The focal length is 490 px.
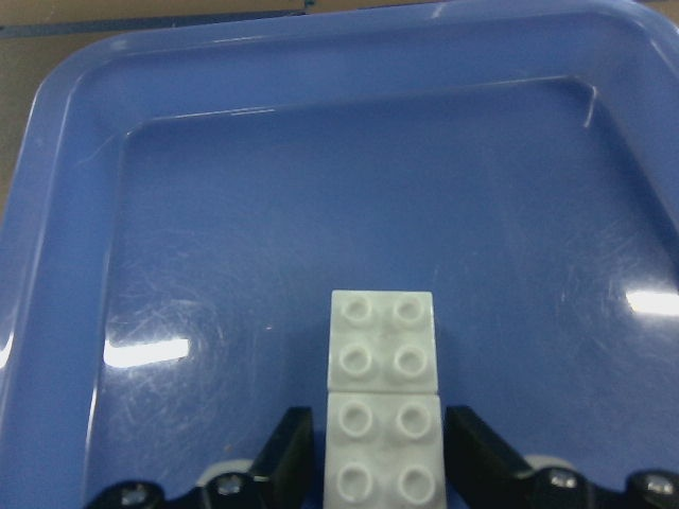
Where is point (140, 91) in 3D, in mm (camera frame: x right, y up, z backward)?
(-87, 71, -215)

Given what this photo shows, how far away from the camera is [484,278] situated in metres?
0.182

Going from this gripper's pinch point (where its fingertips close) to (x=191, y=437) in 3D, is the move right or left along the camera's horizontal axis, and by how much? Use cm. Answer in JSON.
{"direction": "left", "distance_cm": 5.9}

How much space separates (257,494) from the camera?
0.349 feet

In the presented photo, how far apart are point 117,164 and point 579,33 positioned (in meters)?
0.212

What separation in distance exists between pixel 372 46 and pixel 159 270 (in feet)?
0.428

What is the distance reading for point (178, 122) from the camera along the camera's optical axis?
224mm

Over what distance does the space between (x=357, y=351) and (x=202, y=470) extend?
0.060 metres

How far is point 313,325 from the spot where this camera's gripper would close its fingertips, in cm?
4.2

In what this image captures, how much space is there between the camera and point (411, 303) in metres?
0.154

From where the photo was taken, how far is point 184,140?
0.219 m

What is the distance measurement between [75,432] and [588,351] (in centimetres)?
16.9

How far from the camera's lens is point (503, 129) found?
218mm

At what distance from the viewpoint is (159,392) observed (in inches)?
6.38

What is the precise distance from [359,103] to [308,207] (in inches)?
2.46

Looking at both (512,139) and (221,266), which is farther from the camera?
(512,139)

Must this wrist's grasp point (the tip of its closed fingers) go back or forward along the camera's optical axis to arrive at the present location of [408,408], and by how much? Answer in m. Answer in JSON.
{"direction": "back", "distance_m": 0.023}

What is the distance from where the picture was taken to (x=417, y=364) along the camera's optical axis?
0.475 feet

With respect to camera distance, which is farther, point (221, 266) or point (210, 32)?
point (210, 32)

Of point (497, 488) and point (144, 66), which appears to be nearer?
point (497, 488)

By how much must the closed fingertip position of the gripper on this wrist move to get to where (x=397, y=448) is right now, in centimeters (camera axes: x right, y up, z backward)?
(0.3, 0.6, 2.8)

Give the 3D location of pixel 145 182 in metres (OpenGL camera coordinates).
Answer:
(-0.082, 0.030, -0.208)

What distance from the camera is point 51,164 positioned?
0.180 m

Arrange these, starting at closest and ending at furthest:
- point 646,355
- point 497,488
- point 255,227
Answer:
point 497,488, point 646,355, point 255,227

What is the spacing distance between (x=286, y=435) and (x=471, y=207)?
114 mm

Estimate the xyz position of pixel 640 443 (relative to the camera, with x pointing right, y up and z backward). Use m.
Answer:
(0.092, -0.058, -0.151)

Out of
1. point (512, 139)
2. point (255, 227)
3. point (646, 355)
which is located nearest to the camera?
point (646, 355)
